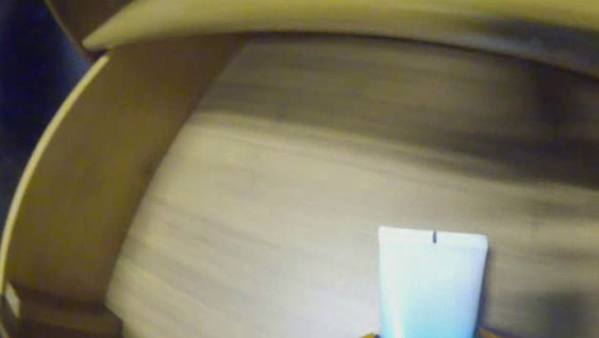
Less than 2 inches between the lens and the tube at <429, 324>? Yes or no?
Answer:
no
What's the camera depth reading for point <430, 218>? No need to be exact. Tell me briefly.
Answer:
Approximately 7 inches.
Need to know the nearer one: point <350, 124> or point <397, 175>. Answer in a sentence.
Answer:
It's point <397, 175>.
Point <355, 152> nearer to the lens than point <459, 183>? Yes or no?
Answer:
no
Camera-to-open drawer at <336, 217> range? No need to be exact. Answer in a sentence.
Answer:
It's roughly 7 inches from the lens.
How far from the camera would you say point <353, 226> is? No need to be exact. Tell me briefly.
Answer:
Roughly 7 inches from the viewpoint.
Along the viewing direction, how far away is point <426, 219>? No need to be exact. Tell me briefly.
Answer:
Maybe 7 inches.
